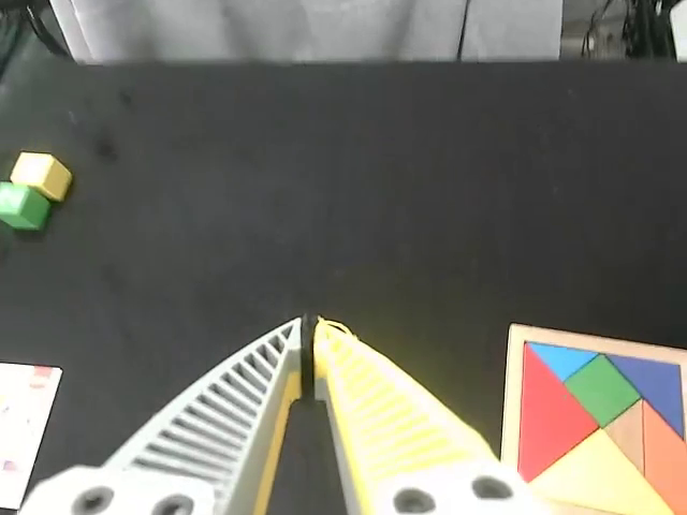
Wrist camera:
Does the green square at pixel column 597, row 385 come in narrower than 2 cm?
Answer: no
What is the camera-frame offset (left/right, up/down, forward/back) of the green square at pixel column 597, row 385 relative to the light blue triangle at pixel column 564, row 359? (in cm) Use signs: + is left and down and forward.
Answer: (-2, 2, -1)
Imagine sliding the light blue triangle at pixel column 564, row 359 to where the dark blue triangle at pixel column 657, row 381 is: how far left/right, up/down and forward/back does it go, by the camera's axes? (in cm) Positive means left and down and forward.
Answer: (-6, 1, -1)
